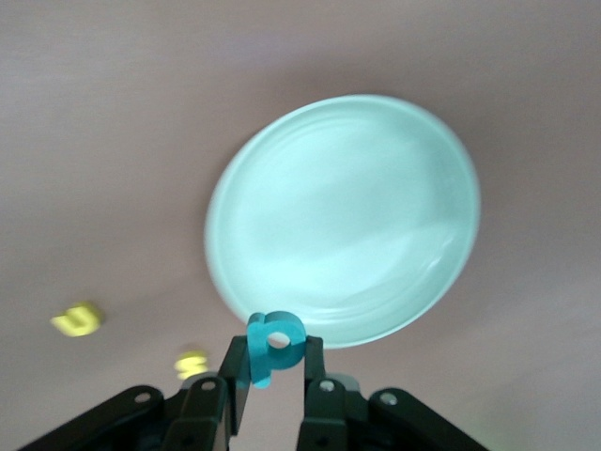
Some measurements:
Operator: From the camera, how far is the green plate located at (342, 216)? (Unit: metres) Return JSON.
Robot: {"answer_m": 0.279}
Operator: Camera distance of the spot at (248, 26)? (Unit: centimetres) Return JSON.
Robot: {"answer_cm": 22.2}
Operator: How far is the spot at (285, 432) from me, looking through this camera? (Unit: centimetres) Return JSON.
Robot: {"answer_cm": 37.5}
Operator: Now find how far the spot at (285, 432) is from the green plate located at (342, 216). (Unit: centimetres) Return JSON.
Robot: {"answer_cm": 24.7}
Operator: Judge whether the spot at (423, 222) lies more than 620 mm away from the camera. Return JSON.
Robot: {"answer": false}
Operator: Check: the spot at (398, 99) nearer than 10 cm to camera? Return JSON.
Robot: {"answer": false}
